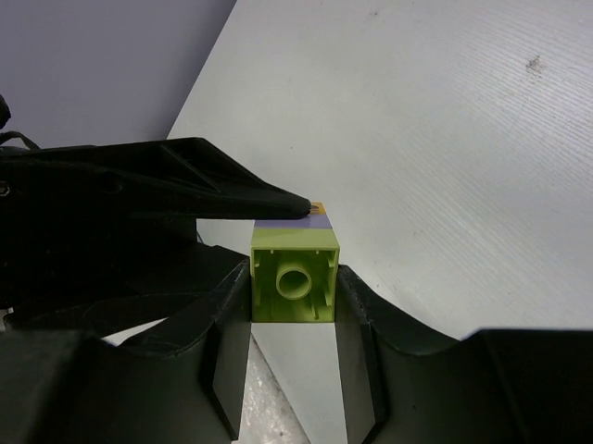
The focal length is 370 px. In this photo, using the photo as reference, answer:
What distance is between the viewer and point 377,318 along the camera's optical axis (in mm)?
87

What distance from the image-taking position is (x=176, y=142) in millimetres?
182

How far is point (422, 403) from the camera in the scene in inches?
2.03

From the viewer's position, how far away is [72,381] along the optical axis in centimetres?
3.6

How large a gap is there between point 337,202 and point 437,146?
0.13 meters

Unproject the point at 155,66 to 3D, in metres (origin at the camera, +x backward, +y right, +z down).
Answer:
(-0.660, -0.252, -0.282)

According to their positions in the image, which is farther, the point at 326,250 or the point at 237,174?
the point at 237,174

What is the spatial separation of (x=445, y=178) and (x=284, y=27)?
1.104ft

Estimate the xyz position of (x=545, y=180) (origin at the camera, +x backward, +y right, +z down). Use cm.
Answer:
(-29.7, 20.7, -3.3)

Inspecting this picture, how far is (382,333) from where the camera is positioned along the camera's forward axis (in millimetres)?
76

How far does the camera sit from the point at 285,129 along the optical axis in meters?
0.50

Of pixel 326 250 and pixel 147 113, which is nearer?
pixel 326 250

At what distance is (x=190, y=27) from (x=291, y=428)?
0.66m

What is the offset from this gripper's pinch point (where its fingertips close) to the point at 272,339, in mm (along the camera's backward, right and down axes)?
(-329, -27, 135)

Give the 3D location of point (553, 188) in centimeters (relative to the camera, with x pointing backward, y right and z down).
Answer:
(-29.2, 21.1, -2.6)

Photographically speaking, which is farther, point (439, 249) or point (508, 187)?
point (439, 249)

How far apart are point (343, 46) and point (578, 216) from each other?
316mm

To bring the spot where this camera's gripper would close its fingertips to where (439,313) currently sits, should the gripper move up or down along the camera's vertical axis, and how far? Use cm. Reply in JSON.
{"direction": "down", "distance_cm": 6.7}

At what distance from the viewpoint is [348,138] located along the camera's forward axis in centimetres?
43.1

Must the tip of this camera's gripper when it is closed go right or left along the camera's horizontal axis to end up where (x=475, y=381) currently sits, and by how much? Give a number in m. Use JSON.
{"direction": "right", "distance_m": 0.018}

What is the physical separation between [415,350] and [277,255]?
0.08m

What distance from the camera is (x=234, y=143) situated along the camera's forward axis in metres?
0.57

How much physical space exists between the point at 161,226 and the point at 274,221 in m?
0.07

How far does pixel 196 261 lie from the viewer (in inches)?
7.28

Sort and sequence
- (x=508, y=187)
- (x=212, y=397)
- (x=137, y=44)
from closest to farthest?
1. (x=212, y=397)
2. (x=508, y=187)
3. (x=137, y=44)

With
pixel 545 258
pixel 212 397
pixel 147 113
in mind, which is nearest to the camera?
pixel 212 397

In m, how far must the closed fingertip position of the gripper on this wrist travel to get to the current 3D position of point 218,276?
0.04
